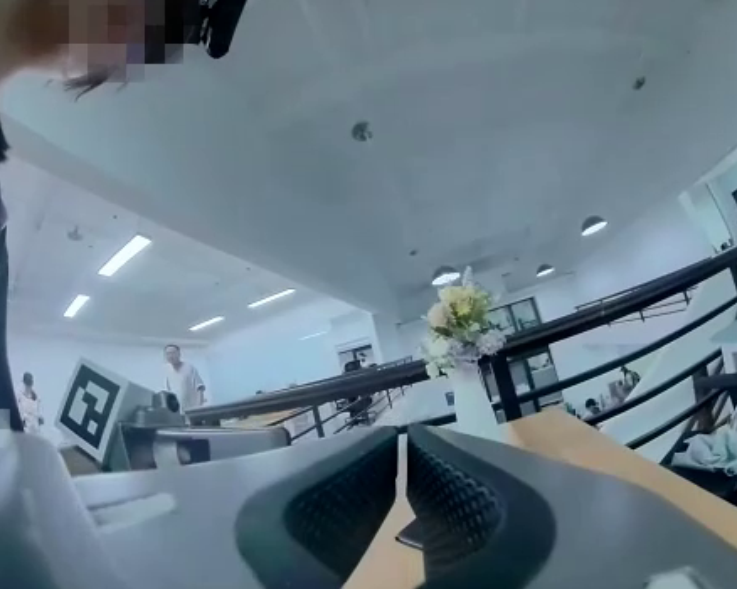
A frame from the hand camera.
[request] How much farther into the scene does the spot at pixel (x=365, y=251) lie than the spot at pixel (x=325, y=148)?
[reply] 1.8 metres
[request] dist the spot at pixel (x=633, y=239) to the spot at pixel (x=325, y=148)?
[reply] 5.8 metres
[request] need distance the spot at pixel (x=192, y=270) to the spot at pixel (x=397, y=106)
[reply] 4.2 metres
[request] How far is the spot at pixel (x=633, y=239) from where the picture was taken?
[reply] 3.4 metres
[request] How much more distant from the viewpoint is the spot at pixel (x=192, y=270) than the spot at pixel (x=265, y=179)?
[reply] 1.8 metres
